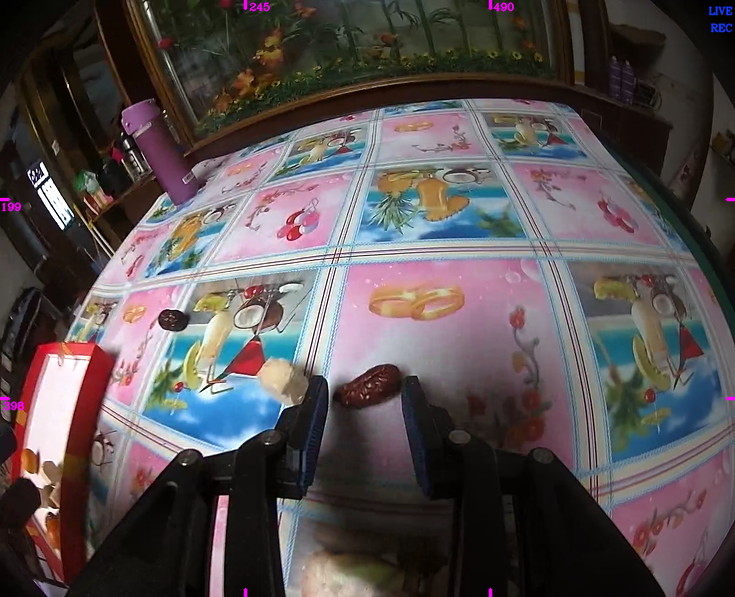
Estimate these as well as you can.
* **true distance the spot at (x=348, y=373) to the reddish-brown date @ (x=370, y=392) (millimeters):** 24
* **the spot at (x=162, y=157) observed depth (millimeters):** 334
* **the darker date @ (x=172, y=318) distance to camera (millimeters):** 185
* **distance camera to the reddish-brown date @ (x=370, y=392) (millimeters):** 120
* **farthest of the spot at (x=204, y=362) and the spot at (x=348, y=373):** spot at (x=204, y=362)
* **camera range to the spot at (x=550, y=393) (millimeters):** 108
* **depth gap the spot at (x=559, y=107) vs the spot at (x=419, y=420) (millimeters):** 189
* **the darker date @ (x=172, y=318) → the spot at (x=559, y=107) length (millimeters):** 571
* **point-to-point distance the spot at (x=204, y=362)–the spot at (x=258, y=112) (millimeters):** 1263
